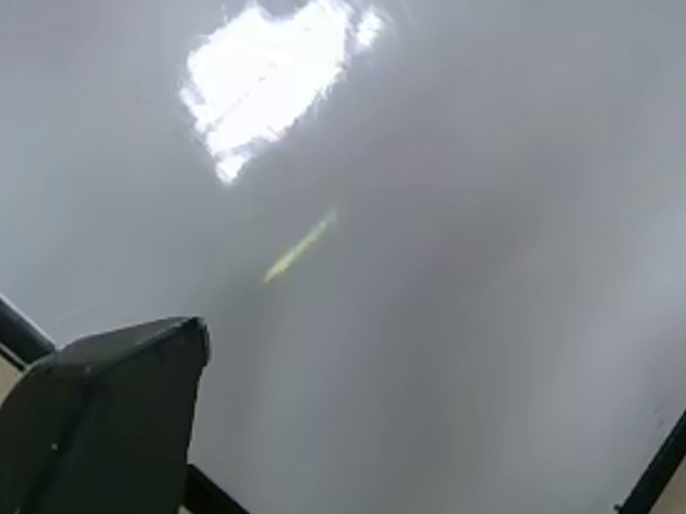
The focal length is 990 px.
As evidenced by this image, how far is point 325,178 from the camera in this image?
0.153 metres

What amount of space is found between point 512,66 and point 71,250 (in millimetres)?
77

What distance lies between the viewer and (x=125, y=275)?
0.470ft

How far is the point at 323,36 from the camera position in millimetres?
157

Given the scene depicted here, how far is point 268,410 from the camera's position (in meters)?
0.144

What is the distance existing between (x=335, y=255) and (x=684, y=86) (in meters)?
0.072

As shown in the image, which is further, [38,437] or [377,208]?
[377,208]

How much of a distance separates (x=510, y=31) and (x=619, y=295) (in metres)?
0.049

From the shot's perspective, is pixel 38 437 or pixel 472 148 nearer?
pixel 38 437

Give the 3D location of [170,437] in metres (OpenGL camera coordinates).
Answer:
(-0.017, -0.018, -0.098)

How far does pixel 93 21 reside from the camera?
5.85 inches

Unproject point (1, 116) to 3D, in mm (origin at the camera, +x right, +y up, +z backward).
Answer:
(-47, 20, -143)

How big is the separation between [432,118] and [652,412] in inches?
2.34

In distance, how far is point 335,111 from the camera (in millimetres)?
155

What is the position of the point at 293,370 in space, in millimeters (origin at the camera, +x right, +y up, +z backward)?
(-7, -17, -146)

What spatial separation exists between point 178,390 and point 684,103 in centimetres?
11.1

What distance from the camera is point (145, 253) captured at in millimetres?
144

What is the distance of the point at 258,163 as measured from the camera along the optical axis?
151mm

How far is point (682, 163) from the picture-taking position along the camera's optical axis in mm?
168

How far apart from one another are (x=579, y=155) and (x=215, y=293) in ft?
0.214

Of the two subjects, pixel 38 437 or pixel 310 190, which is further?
pixel 310 190
